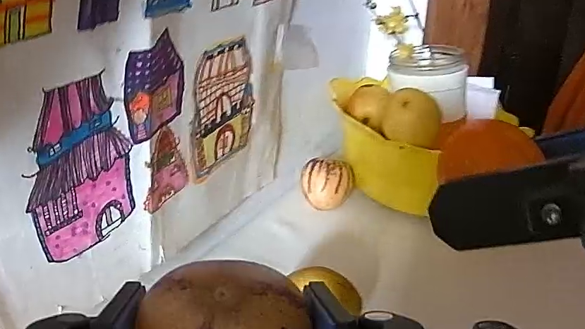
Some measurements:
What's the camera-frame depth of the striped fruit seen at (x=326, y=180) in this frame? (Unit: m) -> approx. 0.508 m
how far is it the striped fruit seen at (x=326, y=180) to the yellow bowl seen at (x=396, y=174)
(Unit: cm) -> approx. 7.1 cm
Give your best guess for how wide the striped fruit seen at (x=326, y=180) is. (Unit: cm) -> approx. 5.4 cm
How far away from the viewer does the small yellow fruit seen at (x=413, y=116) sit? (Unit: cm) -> approx. 43.1 cm
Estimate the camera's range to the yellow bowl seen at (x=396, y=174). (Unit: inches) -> approx. 18.8 in
